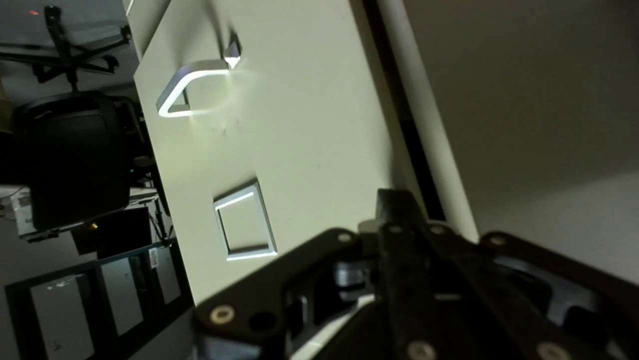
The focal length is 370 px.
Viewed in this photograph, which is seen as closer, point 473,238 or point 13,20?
point 473,238

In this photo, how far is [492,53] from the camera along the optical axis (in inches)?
6.98

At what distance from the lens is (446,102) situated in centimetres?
16.7

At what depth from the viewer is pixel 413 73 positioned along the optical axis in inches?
6.72

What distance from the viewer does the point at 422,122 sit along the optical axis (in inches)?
6.76

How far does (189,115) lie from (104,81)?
6.995ft

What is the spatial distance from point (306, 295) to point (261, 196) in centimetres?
16.7

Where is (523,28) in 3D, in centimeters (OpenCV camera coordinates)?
(10.1, -7.6, 18.4)

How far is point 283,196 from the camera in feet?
0.799

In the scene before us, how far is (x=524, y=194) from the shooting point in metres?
0.171

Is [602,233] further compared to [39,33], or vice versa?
[39,33]

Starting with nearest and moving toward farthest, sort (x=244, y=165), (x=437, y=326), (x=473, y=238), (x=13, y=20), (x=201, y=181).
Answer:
(x=437, y=326) < (x=473, y=238) < (x=244, y=165) < (x=201, y=181) < (x=13, y=20)

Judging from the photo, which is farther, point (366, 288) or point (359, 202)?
point (359, 202)

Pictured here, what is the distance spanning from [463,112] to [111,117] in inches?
71.95

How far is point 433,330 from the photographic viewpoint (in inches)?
2.90

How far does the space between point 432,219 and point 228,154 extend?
6.92 inches

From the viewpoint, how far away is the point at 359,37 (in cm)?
17.6

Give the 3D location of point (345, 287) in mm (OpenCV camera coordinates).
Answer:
(8, 36, 123)

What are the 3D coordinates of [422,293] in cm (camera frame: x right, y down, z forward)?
(2.4, 2.7, 8.8)

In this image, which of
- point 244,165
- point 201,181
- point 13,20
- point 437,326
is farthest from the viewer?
point 13,20

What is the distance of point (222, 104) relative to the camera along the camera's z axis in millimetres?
285

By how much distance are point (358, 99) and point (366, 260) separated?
0.090 meters

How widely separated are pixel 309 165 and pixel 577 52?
15.5 cm
